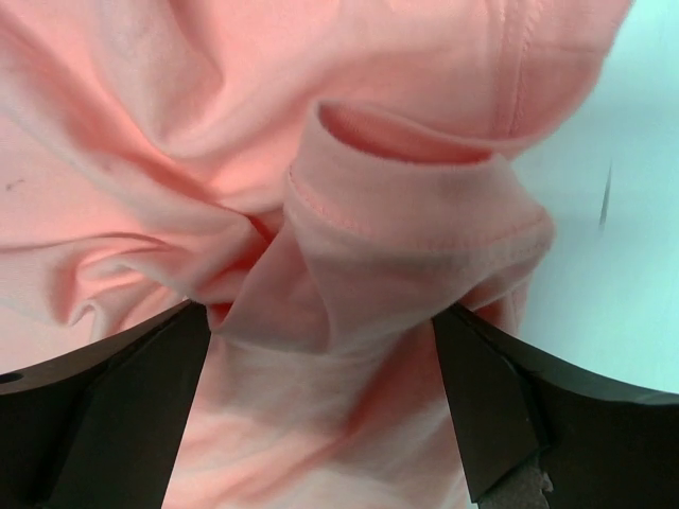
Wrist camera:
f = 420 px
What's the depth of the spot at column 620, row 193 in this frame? Relative to the camera, the spot at column 620, row 193 sits at a depth of 5.0 inches.
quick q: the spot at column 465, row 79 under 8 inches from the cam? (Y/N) Y
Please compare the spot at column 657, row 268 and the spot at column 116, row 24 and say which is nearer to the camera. Between the spot at column 657, row 268 and the spot at column 116, row 24, the one that comes first in depth is the spot at column 116, row 24.
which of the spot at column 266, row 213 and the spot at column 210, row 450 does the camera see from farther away Comparing the spot at column 210, row 450 and the spot at column 266, row 213, the more distant object is the spot at column 210, row 450.
